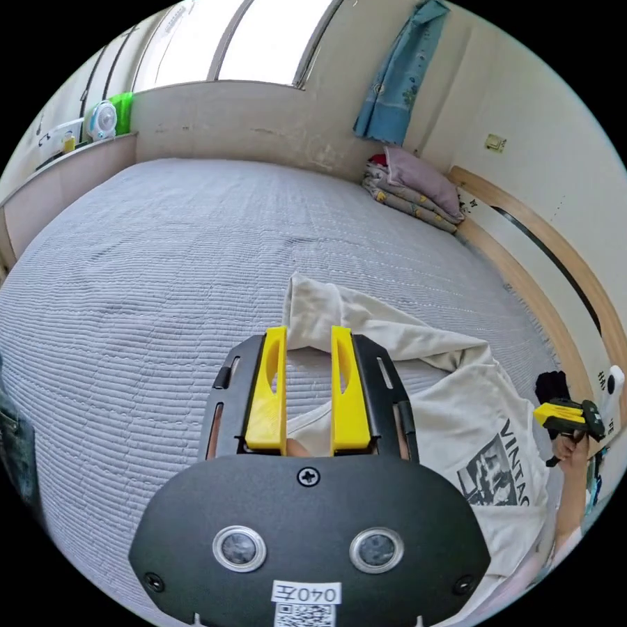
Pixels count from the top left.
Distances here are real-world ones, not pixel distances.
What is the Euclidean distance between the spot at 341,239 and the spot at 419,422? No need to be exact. 44 cm
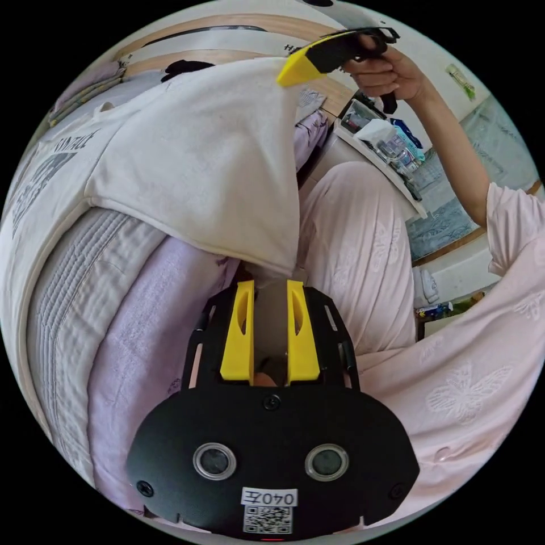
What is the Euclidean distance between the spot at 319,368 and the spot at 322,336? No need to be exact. 2 cm
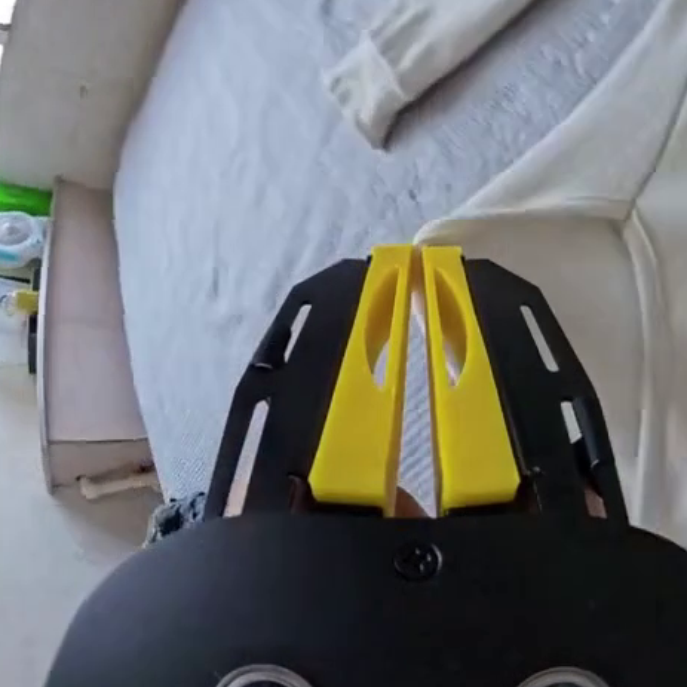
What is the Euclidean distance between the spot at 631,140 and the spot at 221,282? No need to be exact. 58 cm
